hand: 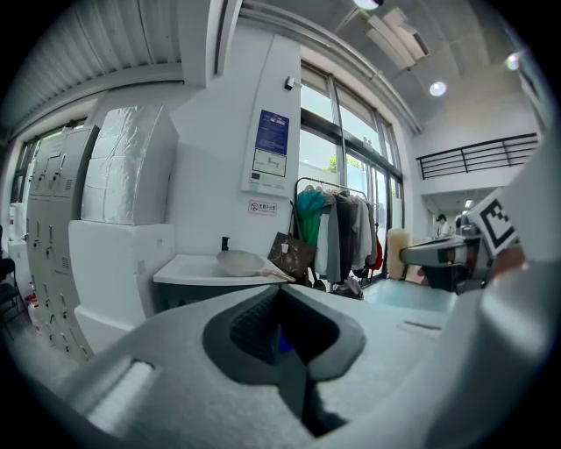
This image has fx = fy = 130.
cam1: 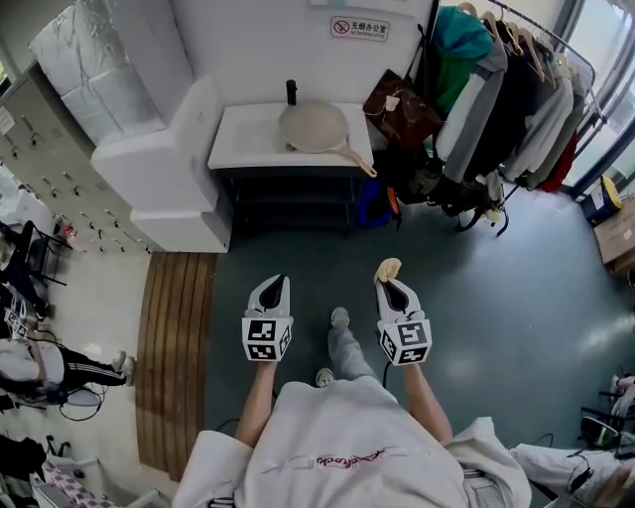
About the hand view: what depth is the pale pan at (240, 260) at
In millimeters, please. Around 815 millimetres.
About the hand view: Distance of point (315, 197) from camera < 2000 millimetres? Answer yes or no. Yes
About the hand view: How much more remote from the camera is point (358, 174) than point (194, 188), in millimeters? It's 1247 millimetres farther away.
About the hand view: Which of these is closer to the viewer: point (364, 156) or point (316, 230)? That would be point (316, 230).
